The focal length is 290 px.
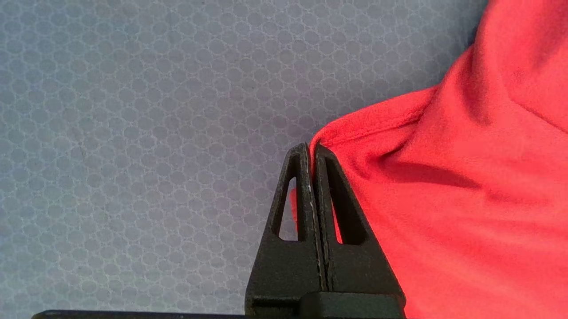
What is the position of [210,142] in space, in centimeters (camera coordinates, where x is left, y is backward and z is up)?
(4.0, -15.5, 1.2)

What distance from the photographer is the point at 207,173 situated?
157 mm

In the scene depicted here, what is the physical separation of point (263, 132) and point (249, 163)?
19 mm

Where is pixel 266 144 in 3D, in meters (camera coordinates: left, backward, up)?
(0.010, -0.158, 0.011)

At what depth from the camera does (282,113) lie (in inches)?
6.15

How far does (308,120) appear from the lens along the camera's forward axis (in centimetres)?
15.7

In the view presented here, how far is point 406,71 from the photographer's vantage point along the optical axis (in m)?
0.156

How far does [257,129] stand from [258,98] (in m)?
0.017

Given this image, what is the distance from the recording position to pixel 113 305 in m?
0.167

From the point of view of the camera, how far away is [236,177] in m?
0.159

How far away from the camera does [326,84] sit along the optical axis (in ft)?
0.509

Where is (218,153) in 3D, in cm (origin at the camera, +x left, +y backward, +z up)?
(3.6, -15.6, 0.6)

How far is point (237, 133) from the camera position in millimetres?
156

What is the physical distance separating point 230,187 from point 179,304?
0.255ft

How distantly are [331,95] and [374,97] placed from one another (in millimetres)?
23

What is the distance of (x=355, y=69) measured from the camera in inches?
6.09
